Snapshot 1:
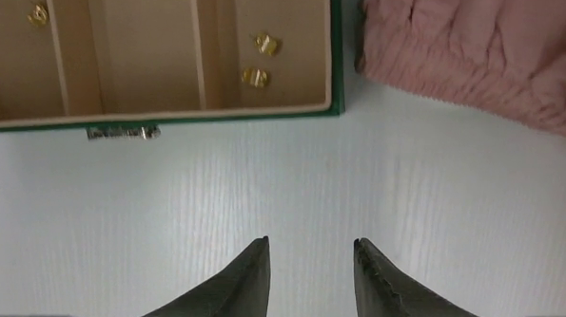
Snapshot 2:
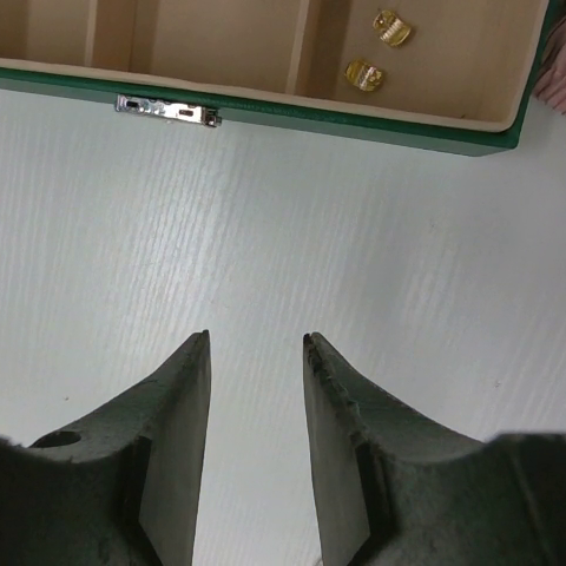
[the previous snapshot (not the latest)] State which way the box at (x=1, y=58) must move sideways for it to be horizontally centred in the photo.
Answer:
Right.
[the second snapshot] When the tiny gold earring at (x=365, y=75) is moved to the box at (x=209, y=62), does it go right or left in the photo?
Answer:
Left.
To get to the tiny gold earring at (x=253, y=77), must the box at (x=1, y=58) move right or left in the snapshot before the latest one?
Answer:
Right.
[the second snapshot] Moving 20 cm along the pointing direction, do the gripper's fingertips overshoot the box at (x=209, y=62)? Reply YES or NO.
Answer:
YES.
